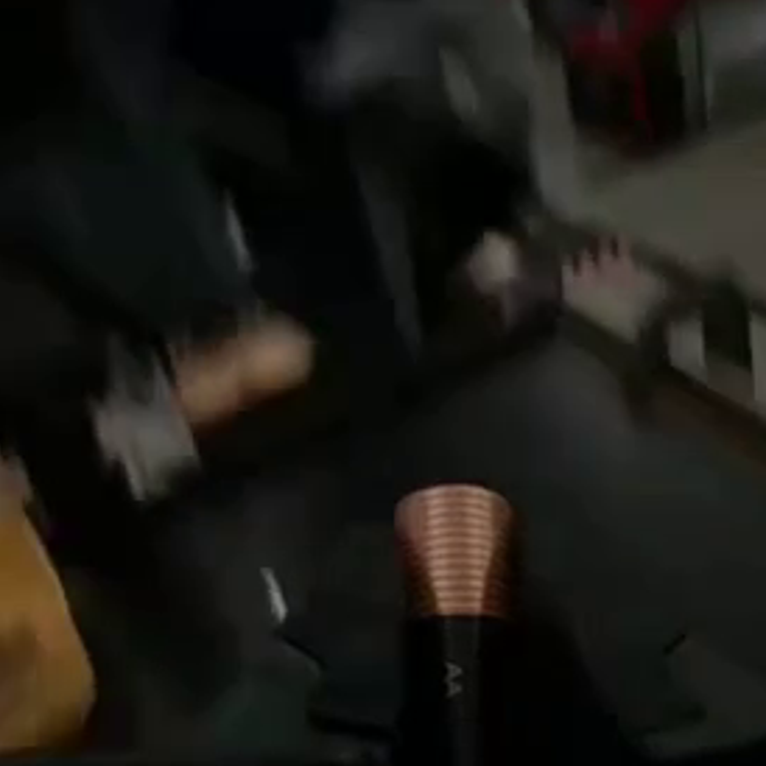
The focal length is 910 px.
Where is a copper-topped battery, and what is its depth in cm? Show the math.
Location: (451, 521)
Edges: (403, 550), (507, 550)
Span in the image = 507 - 403 = 104 px
Real span ≈ 1.1 cm
Depth = focal length · real span / span in the image = 910 · 1.1 / 104 = 9.6 cm
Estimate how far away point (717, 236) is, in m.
2.612
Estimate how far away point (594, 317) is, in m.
0.654
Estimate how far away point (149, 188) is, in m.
0.147
